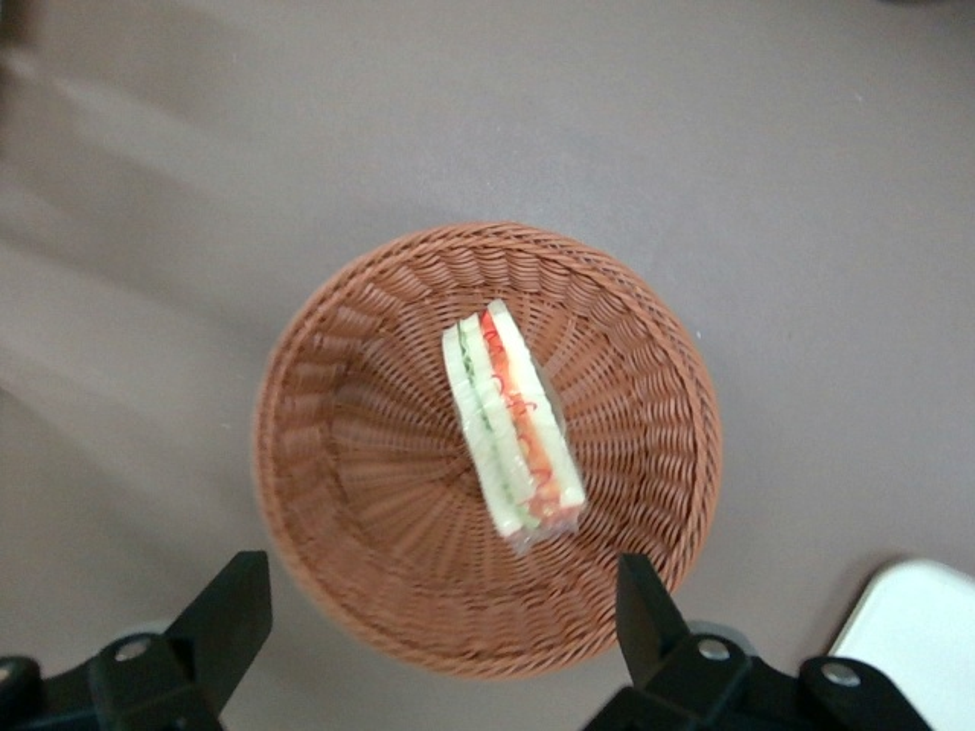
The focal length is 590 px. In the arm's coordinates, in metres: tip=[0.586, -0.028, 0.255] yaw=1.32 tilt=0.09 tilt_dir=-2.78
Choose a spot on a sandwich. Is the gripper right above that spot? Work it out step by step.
Sandwich: pixel (509, 428)
Where the gripper would land: (481, 444)
Gap right in the image ≈ 0.015 m
Gap up in the image ≈ 0.008 m
Image right, in the arm's axes = (cos(yaw), sin(yaw)) = (cos(1.32), sin(1.32)) = (0.248, 0.969)
Image up, in the arm's axes = (-sin(yaw), cos(yaw)) = (-0.969, 0.248)
Move = gap right * image right + gap up * image up = 0.015 * (0.248, 0.969) + 0.008 * (-0.969, 0.248) = (-0.004, 0.017) m
Target = tip + move = (0.586, -0.028) + (-0.004, 0.017) = (0.582, -0.011) m
Distance to move = sqrt((-0.004)^2 + 0.017^2) = 0.017 m
Lined up (within 0.02 m)? 0.017 < 0.02, so yes
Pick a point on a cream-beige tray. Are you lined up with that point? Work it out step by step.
Cream-beige tray: pixel (920, 640)
Where the gripper would land: (481, 444)
Gap right in the image ≈ 0.305 m
Gap up in the image ≈ -0.168 m
Image right, in the arm's axes = (cos(yaw), sin(yaw)) = (cos(1.32), sin(1.32)) = (0.248, 0.969)
Image up, in the arm's axes = (-sin(yaw), cos(yaw)) = (-0.969, 0.248)
Move = gap right * image right + gap up * image up = 0.305 * (0.248, 0.969) + (-0.168) * (-0.969, 0.248) = (0.238, 0.254) m
Target = tip + move = (0.586, -0.028) + (0.238, 0.254) = (0.824, 0.226) m
Distance to move = sqrt(0.238^2 + 0.254^2) = 0.348 m
Lined up (within 0.02 m)? 0.348 >= 0.02, so no
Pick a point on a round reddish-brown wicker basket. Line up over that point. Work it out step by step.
Round reddish-brown wicker basket: pixel (337, 457)
Where the gripper would land: (481, 444)
Gap right in the image ≈ -0.108 m
Gap up in the image ≈ -0.029 m
Image right, in the arm's axes = (cos(yaw), sin(yaw)) = (cos(1.32), sin(1.32)) = (0.248, 0.969)
Image up, in the arm's axes = (-sin(yaw), cos(yaw)) = (-0.969, 0.248)
Move = gap right * image right + gap up * image up = -0.108 * (0.248, 0.969) + (-0.029) * (-0.969, 0.248) = (0.001, -0.112) m
Target = tip + move = (0.586, -0.028) + (0.001, -0.112) = (0.587, -0.140) m
Distance to move = sqrt(0.001^2 + (-0.112)^2) = 0.112 m
Lined up before the move (within 0.02 m)? 0.112 >= 0.02, so no
